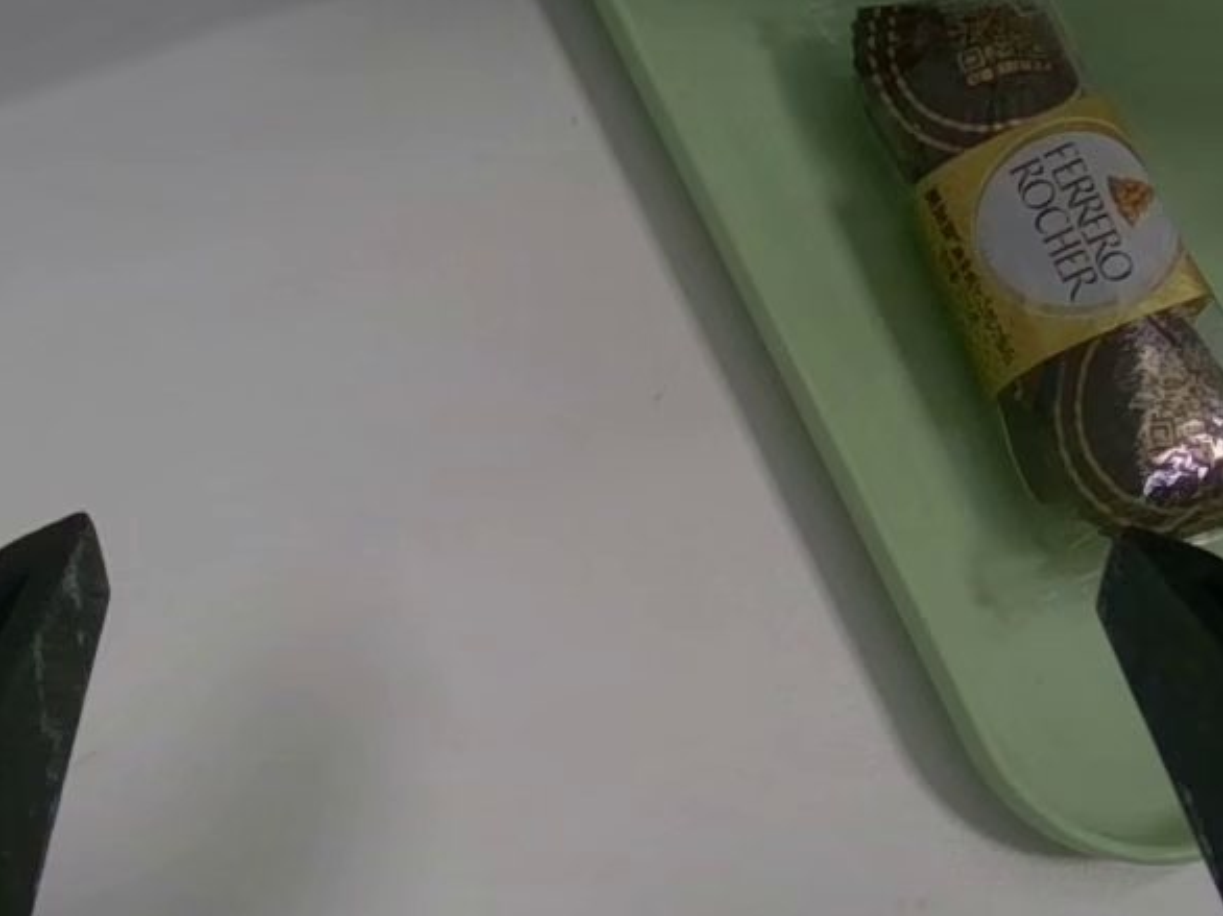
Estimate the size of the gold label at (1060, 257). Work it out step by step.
True span ≈ 4.2 cm
Endpoints: (1005, 134), (1097, 337)
Apparent span = √((1097 − 1005)² + (337 − 134)²) = 223 px
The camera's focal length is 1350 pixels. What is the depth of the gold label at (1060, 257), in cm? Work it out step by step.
Depth = focal length × true span / apparent span = 1350 × 4.2 / 223 = 25.4 cm
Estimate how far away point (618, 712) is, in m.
0.245
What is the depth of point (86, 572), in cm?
12.0
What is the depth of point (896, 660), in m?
0.252
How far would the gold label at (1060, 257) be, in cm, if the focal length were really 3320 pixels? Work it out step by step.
Depth = focal length × true span / apparent span = 3320 × 4.2 / 223 = 62.5 cm
